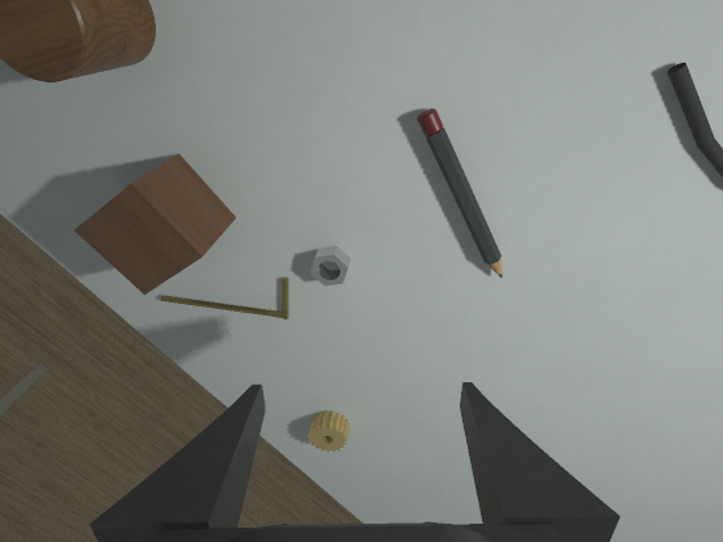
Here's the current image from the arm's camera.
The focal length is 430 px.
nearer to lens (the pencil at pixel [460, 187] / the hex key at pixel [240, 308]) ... The pencil
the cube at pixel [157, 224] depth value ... 0.201 m
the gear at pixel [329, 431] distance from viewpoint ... 0.311 m
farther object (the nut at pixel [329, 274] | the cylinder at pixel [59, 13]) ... The nut
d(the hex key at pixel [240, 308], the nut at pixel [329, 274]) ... 0.065 m
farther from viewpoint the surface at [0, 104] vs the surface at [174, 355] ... The surface at [174, 355]
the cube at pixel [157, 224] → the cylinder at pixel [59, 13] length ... 0.084 m
